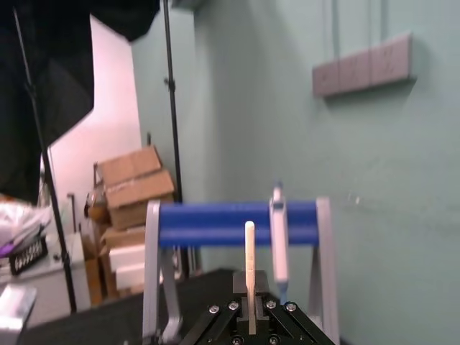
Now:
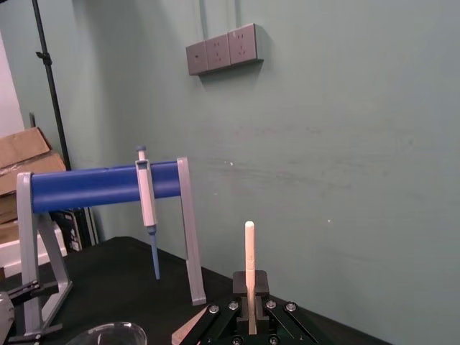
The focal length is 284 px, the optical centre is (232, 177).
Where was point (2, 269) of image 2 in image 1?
[114, 274]
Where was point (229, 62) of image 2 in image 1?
[369, 83]
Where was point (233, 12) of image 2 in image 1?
[376, 24]
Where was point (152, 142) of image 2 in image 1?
[261, 167]
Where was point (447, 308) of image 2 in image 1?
out of view
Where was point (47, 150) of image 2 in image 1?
[159, 167]
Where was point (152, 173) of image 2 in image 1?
[287, 216]
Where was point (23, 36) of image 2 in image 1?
[150, 66]
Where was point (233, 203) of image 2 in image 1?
[355, 246]
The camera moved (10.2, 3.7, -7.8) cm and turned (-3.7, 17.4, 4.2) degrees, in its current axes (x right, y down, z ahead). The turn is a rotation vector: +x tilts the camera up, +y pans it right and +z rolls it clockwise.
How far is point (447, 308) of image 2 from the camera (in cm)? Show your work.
Match in image 1: out of view, so can't triangulate
Depth by eye ≈ 60.5 cm
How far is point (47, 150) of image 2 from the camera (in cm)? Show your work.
Match in image 1: (159, 167)
Lens distortion: small
Corrected for the turn = (159, 167) rotated by (3.7, -17.4, -4.2) degrees = (54, 155)
Disparity in x = 54 − 47 = 7 px, too small to triangulate
Depth by eye ≈ 163.7 cm
